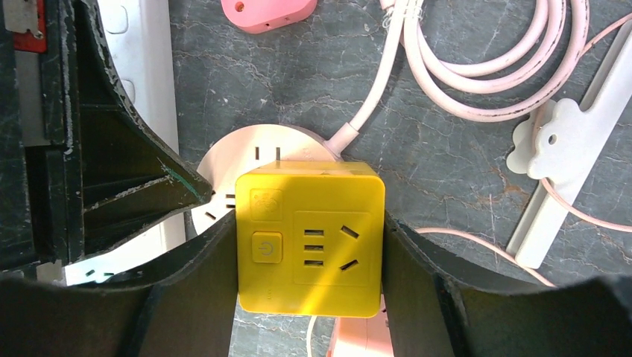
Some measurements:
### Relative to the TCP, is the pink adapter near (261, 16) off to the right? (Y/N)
N

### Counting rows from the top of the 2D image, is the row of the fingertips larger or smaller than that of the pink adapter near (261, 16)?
Larger

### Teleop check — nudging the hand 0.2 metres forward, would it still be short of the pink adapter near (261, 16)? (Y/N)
N

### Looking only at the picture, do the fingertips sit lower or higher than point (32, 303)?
Higher

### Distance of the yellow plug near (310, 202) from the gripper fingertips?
Approximately 2.5 centimetres

